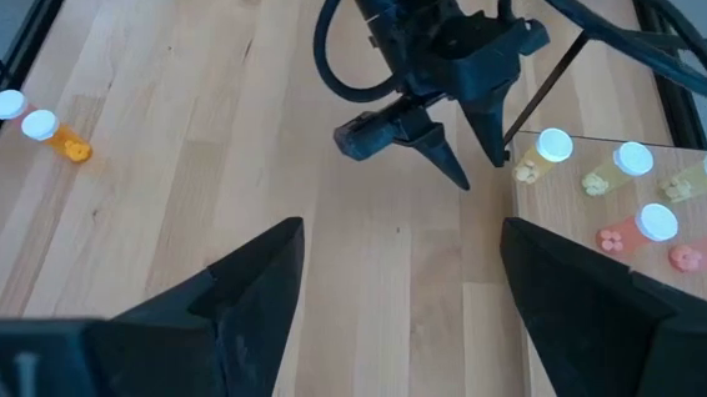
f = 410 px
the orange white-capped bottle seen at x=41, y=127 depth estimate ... 34.5 centimetres
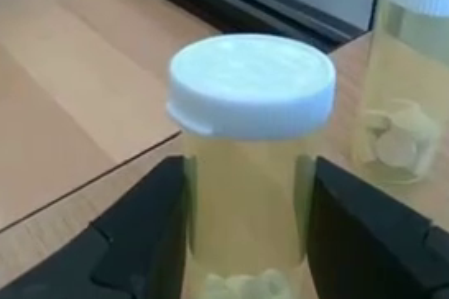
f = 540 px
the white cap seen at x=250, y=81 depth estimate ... 7.8 centimetres
